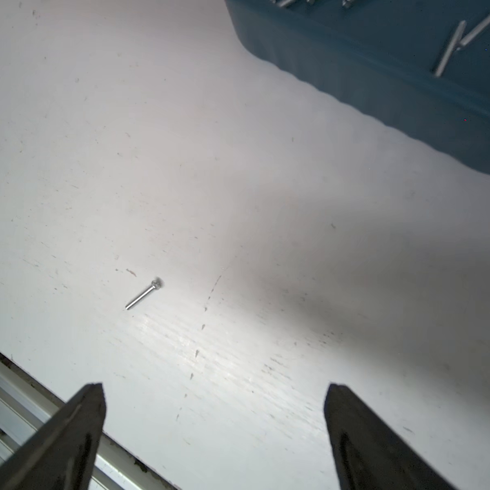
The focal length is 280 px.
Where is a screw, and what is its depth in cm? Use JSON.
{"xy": [156, 284], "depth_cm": 21.1}
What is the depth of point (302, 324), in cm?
18.3
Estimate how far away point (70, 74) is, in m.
0.25
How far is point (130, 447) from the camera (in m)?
0.21
